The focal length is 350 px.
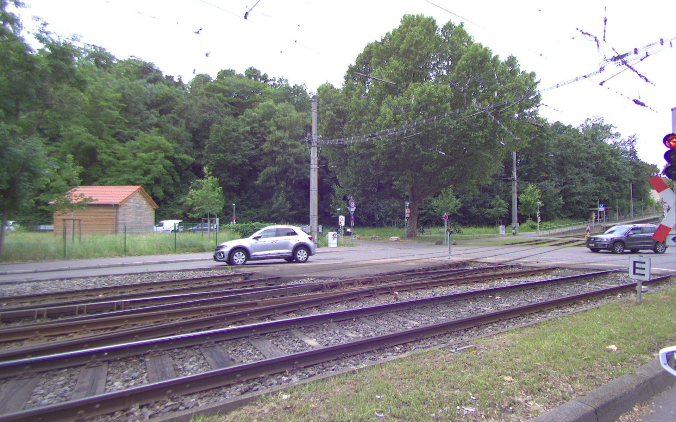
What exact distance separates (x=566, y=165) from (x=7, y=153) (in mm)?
73081

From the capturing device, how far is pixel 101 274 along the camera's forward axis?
991cm

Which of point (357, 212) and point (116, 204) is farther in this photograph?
point (357, 212)

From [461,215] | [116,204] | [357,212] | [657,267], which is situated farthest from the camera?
[461,215]

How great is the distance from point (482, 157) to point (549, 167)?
37.4 meters

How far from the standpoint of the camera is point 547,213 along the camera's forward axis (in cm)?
5893

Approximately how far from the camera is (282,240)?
47.0 feet

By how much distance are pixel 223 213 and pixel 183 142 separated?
12.6 m

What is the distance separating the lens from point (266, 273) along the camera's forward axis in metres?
10.9

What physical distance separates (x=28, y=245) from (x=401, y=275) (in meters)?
18.2

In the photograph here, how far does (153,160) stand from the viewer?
49655mm

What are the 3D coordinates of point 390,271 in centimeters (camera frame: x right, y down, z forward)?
(169, 191, 1178)

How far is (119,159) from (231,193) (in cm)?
1524

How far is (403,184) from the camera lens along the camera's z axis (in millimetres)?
31511

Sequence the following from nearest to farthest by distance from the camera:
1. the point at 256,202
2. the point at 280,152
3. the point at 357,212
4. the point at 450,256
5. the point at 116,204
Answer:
the point at 450,256 < the point at 116,204 < the point at 280,152 < the point at 256,202 < the point at 357,212

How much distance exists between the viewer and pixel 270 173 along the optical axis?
50.9 meters

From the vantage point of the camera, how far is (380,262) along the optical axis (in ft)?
44.3

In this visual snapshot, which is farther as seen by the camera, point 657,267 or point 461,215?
point 461,215

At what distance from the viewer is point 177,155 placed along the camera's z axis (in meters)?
51.3

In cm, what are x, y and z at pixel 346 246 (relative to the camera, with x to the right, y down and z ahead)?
(43, 228, 2491)

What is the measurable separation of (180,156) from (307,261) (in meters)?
44.6

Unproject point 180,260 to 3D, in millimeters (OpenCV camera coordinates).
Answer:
(-7751, 2168, 16785)

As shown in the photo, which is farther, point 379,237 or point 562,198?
point 562,198
